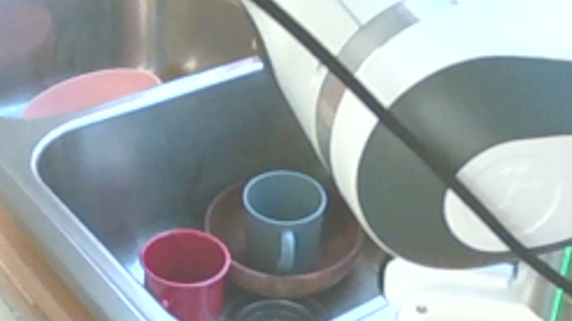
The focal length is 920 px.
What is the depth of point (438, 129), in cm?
29.7
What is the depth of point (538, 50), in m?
0.302
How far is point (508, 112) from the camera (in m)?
0.293
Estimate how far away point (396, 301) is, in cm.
44.6
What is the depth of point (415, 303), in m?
0.435
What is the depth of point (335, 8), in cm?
36.2
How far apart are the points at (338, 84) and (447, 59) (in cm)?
4.7
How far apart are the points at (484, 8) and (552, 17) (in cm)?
2.2
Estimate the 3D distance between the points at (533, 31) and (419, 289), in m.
0.160
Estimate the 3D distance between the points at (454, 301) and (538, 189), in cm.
12.9
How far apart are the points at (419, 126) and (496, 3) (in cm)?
5.3
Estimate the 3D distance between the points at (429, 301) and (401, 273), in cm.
2.1
